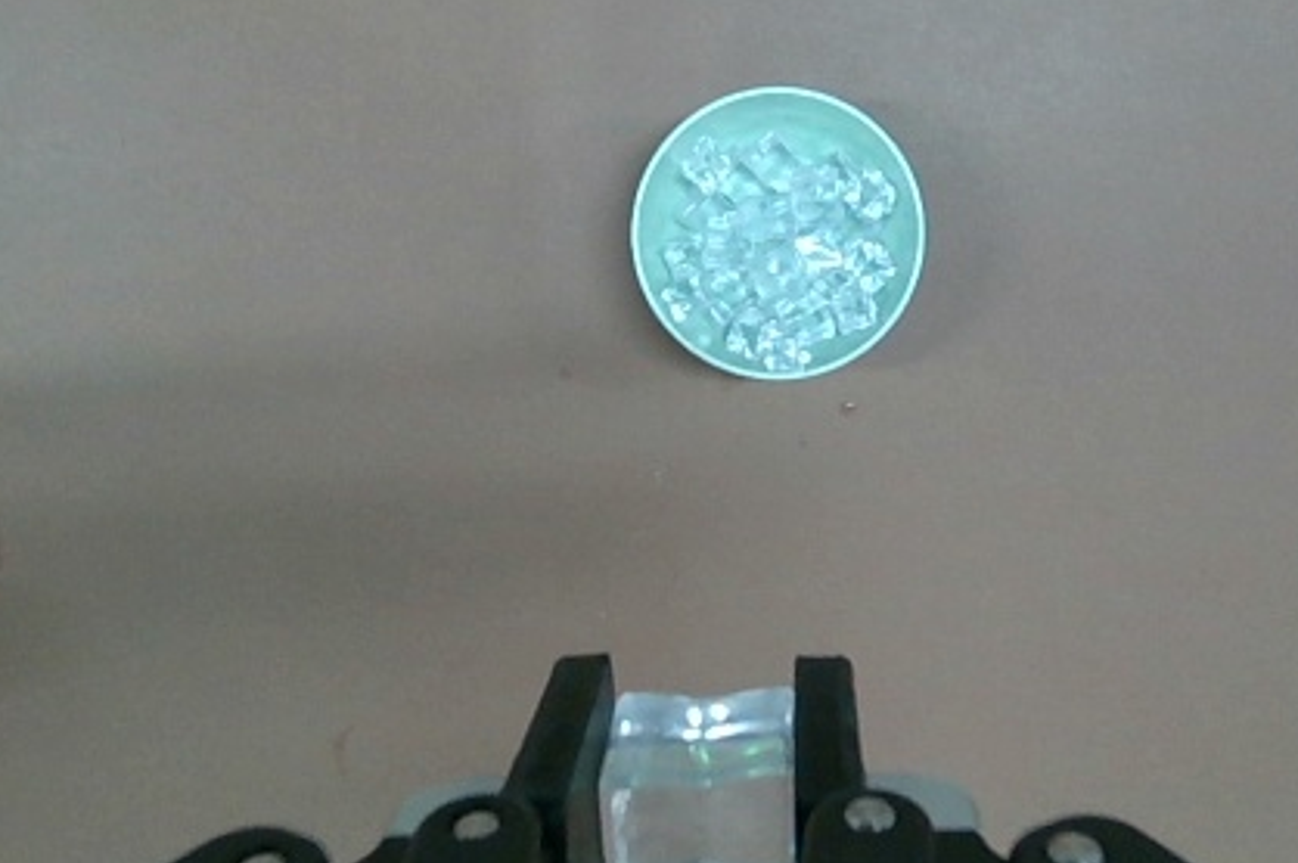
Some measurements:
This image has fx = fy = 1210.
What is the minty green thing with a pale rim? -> A bowl
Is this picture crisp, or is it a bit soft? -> It's a bit soft and grainy, with fine details slightly blurred.
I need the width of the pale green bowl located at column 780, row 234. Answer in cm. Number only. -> 14
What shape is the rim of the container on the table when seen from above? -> Round, a circle
